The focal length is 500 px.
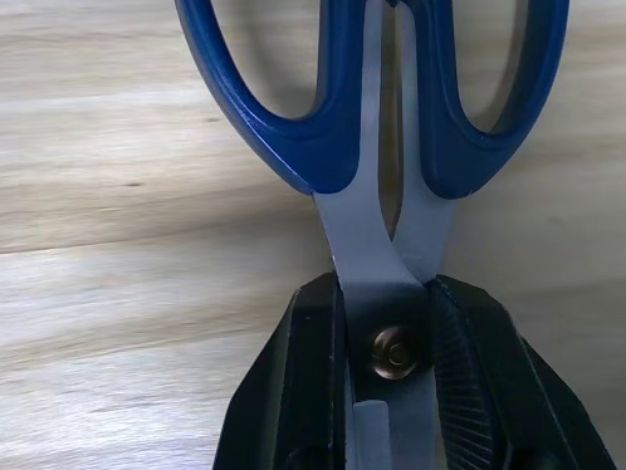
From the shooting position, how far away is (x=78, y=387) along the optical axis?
0.105m

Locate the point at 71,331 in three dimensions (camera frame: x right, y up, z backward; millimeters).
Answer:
(-51, -20, -106)

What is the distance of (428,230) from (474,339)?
1.07 inches

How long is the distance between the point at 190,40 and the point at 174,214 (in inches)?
1.57

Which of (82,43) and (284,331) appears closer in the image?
(284,331)

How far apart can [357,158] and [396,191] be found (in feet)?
0.045

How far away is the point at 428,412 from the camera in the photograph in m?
0.093

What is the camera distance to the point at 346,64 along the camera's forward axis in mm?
87

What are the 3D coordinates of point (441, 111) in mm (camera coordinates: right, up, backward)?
(23, 23, -89)

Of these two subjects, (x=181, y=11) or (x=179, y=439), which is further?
(x=179, y=439)

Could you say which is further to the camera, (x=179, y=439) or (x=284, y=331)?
(x=179, y=439)

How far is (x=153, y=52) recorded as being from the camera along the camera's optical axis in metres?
0.111

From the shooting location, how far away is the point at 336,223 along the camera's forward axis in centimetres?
8.9

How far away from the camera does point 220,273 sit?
0.109 meters

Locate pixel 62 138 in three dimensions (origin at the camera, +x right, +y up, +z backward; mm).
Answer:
(-54, 21, -110)

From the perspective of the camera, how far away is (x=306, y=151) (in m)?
0.086

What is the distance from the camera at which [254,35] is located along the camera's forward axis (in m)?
0.109

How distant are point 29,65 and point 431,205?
91 mm

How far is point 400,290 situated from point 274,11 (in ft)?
0.220

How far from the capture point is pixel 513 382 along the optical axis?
0.064 metres

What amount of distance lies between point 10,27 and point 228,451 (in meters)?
0.102
